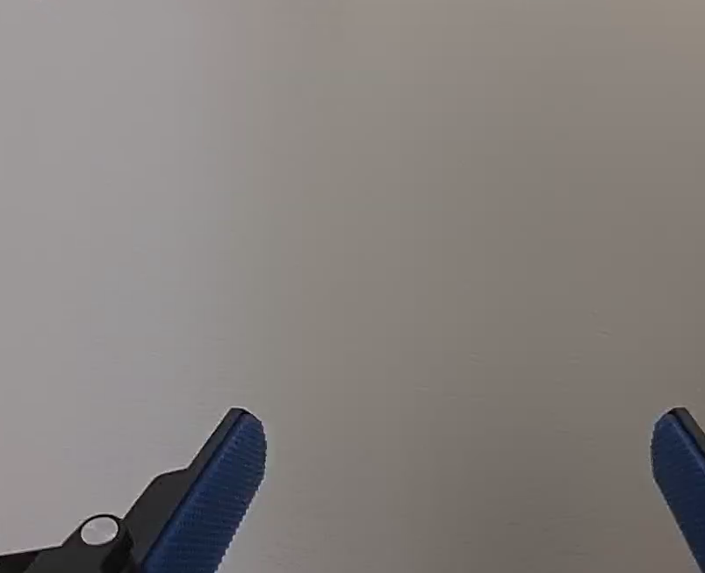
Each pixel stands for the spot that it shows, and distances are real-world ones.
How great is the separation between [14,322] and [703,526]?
0.18 m

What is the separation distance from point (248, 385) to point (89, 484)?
5.5 centimetres

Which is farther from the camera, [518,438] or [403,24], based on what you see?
[403,24]

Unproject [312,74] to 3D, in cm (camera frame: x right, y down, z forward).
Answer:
(-1.5, -6.7, 16.2)

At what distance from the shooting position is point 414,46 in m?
0.17

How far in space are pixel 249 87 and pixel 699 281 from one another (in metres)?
0.15

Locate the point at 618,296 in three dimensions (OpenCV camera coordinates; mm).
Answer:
(74, 3, 139)

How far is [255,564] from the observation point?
122mm

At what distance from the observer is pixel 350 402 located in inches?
5.26

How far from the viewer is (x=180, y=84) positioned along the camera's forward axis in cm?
16.3

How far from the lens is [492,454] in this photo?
129mm

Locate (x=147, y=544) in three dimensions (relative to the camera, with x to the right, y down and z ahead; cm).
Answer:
(-3.4, 3.9, 7.4)

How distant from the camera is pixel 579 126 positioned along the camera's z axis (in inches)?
6.10

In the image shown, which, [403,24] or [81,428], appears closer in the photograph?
[81,428]

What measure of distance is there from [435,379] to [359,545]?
4.7 centimetres

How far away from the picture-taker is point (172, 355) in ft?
0.45

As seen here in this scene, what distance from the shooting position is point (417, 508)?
125 millimetres

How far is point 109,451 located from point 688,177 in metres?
0.19

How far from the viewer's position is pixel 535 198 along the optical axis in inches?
5.83

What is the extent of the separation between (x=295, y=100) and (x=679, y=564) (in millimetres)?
178

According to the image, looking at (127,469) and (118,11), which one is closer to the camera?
(127,469)
